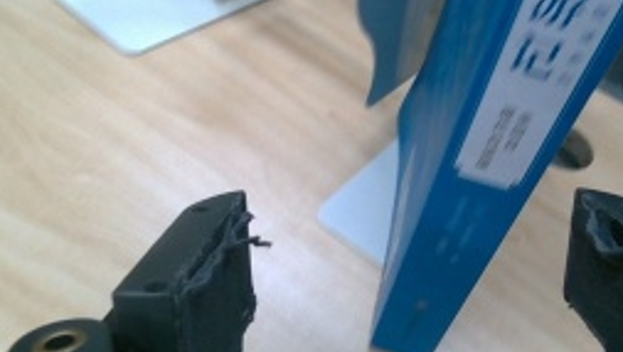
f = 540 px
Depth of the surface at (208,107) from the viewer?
33.8 centimetres
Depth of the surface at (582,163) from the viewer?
33.9 centimetres
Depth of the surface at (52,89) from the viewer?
33.5 centimetres
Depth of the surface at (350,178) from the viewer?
31.0 centimetres
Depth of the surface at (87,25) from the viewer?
37.8 centimetres
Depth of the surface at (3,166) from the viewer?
29.3 centimetres
